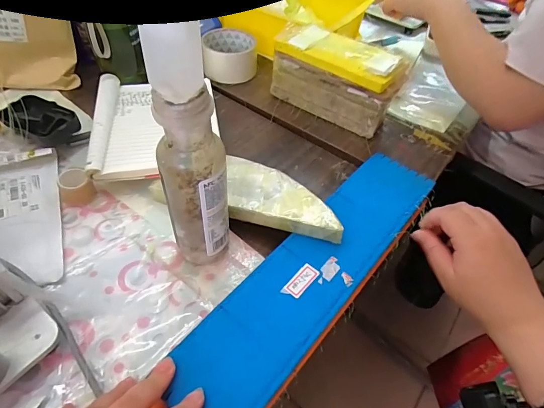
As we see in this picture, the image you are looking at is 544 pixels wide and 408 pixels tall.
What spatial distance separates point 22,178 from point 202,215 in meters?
0.243

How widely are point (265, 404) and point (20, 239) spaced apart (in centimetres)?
28.0

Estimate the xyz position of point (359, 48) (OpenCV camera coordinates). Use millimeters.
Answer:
(111, -197, 459)

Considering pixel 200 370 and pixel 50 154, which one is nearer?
pixel 200 370

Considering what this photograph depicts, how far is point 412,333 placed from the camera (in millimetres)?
960

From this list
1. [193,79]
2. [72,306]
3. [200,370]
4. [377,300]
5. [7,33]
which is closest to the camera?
[193,79]

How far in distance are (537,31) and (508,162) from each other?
0.776 feet

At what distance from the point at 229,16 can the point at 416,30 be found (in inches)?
13.75

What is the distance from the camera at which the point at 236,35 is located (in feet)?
1.850

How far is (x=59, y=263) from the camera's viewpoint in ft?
1.130

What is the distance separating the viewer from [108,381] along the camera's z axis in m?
0.285

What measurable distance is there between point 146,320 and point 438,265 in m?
0.271

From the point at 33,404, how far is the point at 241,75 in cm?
46.2

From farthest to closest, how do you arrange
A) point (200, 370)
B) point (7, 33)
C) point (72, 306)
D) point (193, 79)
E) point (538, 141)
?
point (538, 141), point (7, 33), point (72, 306), point (200, 370), point (193, 79)

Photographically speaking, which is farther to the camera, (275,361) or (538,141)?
(538,141)

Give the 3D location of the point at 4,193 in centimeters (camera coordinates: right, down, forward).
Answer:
(-28.4, -1.1, 38.4)

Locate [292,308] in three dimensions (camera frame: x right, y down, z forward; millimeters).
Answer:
(18, 90, 310)

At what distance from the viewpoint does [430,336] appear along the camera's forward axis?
92.9cm

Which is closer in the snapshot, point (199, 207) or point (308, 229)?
point (199, 207)

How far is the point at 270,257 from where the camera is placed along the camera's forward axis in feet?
1.128

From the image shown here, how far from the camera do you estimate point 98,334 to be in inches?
12.15

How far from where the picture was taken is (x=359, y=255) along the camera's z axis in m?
0.345

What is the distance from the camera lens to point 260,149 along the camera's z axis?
47.0cm
